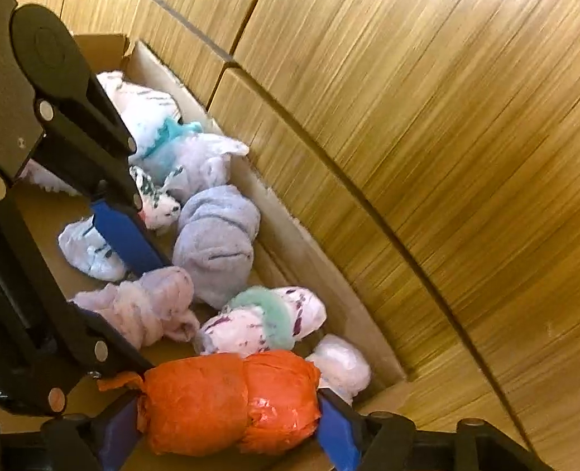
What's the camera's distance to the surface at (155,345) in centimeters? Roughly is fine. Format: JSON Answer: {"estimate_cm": 16}
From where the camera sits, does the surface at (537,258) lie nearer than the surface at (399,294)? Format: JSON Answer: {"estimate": true}
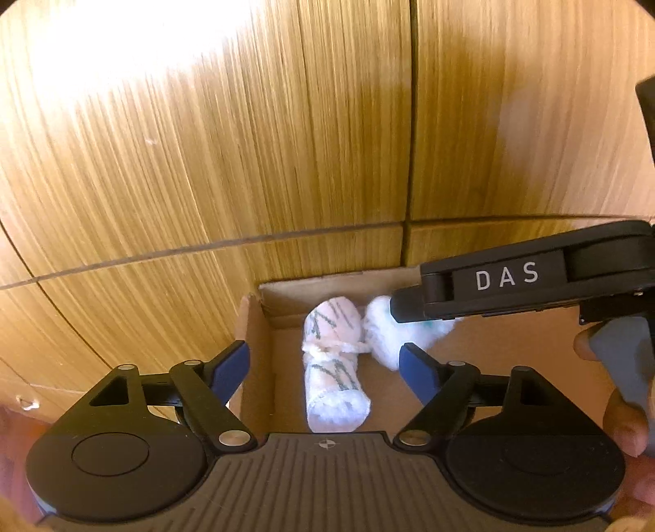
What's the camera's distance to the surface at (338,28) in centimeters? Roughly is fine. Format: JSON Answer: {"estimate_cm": 13}
